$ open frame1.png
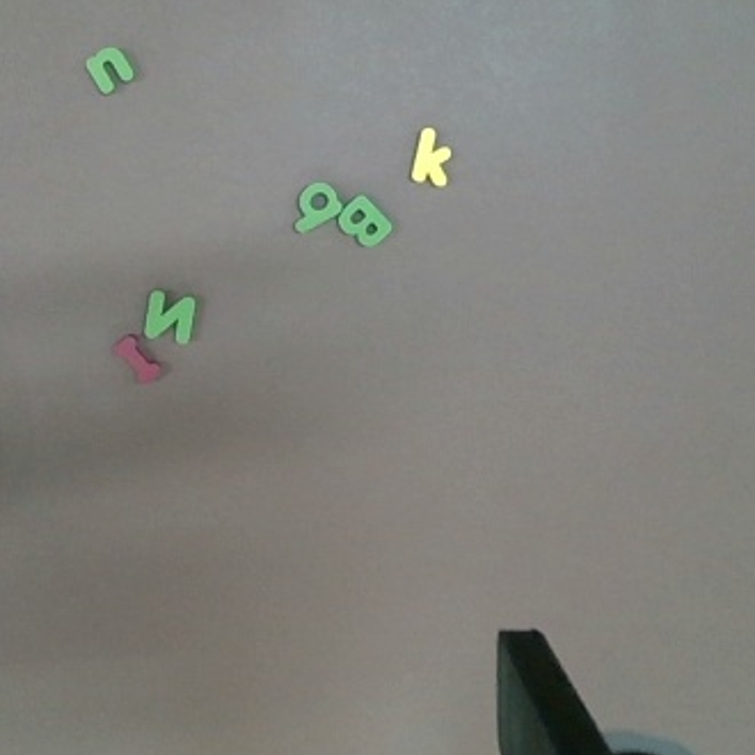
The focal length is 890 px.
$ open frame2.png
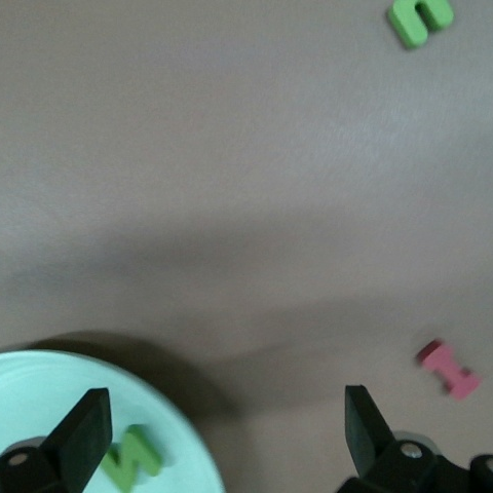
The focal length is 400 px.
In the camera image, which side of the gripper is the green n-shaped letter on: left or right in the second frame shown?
right

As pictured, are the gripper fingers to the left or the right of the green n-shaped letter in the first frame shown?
right

